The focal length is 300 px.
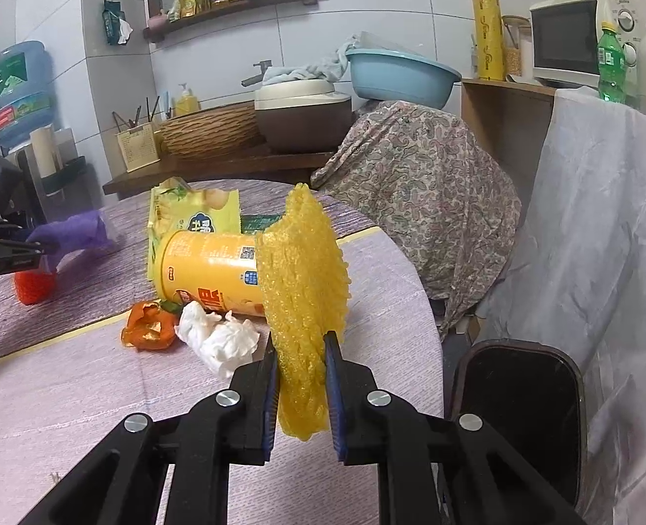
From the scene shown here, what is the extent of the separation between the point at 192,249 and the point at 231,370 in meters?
0.103

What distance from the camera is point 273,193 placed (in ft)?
1.592

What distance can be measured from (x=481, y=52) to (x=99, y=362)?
1.192 m

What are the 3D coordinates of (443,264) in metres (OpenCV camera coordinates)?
(0.351, 0.007, 0.838)

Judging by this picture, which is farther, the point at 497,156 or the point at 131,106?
the point at 497,156

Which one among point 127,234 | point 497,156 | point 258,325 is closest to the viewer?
point 258,325

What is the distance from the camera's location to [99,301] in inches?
10.89

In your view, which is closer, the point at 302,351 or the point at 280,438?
the point at 302,351

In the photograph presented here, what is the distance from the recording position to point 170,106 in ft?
3.418

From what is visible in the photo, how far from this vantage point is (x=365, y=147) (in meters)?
0.694

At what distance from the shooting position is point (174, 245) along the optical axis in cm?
21.9

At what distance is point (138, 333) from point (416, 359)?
0.711 feet

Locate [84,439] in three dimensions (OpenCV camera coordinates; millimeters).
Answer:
(-172, 132, 141)

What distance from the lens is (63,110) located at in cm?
69.8

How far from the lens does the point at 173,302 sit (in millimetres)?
221

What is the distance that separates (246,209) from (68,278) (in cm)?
29.3

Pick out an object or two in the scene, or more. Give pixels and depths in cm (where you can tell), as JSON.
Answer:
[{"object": "crumpled white tissue", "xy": [223, 340], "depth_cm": 16.9}, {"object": "dark trash bin", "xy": [518, 404], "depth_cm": 41.2}, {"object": "yellow foam net sleeve", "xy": [301, 281]}, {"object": "yellow chip bag", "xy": [198, 217], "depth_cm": 28.1}, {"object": "yellow snack canister", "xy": [213, 271], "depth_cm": 21.1}, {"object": "orange peel", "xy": [149, 325], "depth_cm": 21.7}]

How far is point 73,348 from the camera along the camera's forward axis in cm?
21.6
